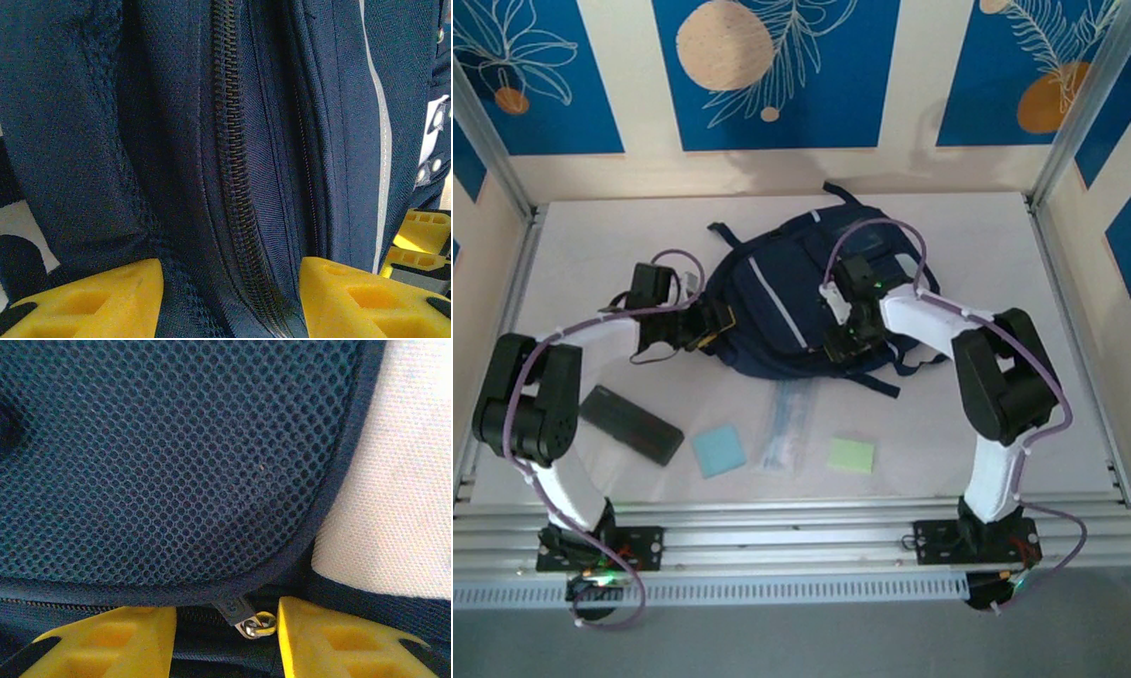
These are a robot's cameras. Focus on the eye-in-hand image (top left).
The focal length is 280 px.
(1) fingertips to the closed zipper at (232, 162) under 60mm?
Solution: Yes
